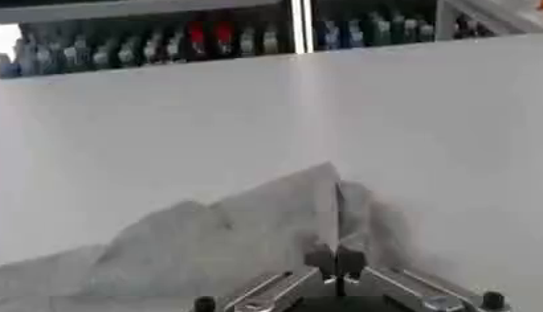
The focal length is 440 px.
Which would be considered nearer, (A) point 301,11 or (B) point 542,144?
(B) point 542,144

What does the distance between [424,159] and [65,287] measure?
0.873 feet

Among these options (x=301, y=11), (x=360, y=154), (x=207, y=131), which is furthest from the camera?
(x=301, y=11)

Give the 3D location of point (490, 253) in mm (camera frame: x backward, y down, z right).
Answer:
(-253, 60, 134)

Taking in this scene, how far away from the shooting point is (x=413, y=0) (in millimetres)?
1423

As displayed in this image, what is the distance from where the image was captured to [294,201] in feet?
0.946

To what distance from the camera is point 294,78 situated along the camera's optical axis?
505 mm

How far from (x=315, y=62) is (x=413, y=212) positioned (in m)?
0.296

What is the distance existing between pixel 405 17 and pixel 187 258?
1310 millimetres

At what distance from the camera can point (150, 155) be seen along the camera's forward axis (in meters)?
0.395

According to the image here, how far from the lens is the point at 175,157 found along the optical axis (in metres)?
0.386

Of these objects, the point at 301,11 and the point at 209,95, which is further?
the point at 301,11

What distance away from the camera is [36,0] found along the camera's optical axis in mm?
1272

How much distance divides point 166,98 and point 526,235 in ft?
1.238

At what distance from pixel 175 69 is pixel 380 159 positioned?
31.6 cm

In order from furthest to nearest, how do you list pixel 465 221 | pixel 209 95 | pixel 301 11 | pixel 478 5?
pixel 301 11 → pixel 478 5 → pixel 209 95 → pixel 465 221

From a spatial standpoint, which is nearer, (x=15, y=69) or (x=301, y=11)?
(x=301, y=11)

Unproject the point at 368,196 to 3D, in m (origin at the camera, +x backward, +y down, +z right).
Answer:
(-0.293, 0.028, 0.067)

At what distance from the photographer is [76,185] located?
14.41 inches

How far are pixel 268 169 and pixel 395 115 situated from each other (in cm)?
14.2

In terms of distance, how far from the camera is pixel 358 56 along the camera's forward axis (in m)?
0.549

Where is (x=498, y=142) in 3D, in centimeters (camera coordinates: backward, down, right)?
(-35.5, -1.2, 19.4)

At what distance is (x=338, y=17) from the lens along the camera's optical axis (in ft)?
4.774
